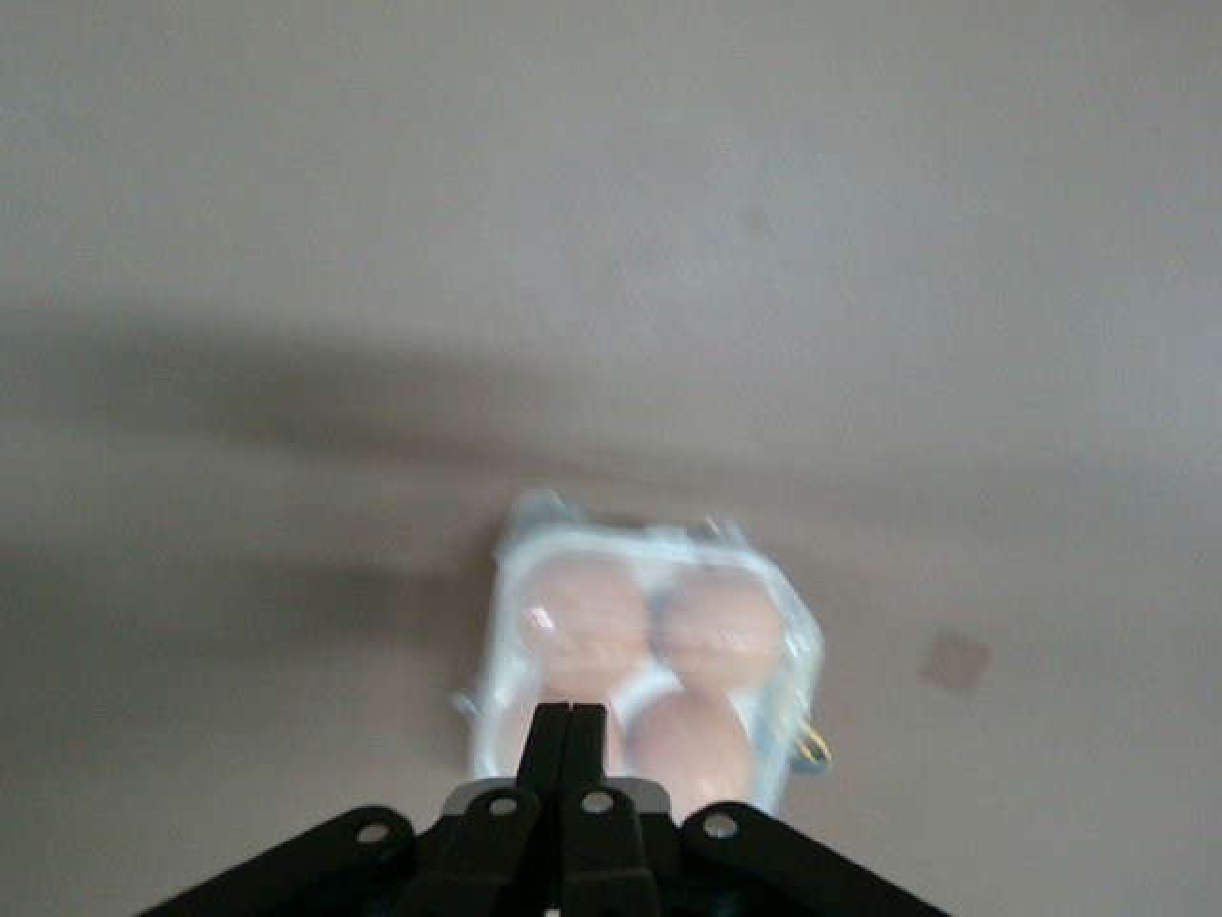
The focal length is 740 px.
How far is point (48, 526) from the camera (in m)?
0.24
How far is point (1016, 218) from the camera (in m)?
0.28
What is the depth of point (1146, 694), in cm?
33.5
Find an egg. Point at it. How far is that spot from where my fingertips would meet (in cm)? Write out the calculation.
Where the fingertips would meet: at (570, 746), depth: about 16.4 cm
Egg: at (718, 629), depth: about 23.6 cm
Ahead = object depth - fingertip depth = 23.6 - 16.4 = 7.2 cm
Right of the fingertips: about 4.3 cm
Down from the fingertips: about -1.0 cm
Straight-line distance = sqrt(ahead^2 + right^2 + down^2) = sqrt(7.2^2 + 4.3^2 + (-1.0)^2) = 8.4 cm
